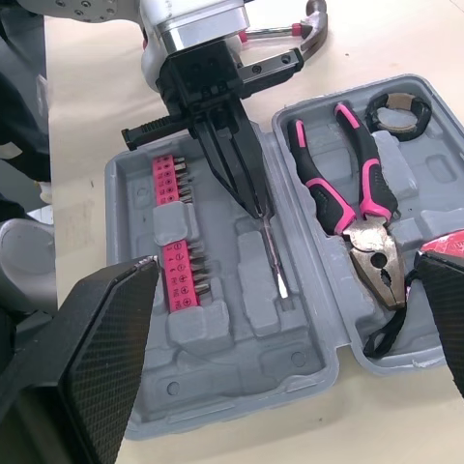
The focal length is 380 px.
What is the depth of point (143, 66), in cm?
23.2
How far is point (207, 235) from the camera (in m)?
0.251
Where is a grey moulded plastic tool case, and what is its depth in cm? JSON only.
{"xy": [228, 358], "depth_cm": 21.1}
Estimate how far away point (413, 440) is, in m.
0.188
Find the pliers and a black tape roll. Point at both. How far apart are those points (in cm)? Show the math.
Pliers: at (375, 255), depth ≈ 22.4 cm
Black tape roll: at (407, 101), depth ≈ 28.5 cm
Offset across the image ≈ 12.0 cm
Depth offset = 28.5 - 22.4 = 6.1 cm
Distance = sqrt(offset across the image^2 + depth offset^2) = sqrt(12.0^2 + 6.1^2) = 13.5 cm
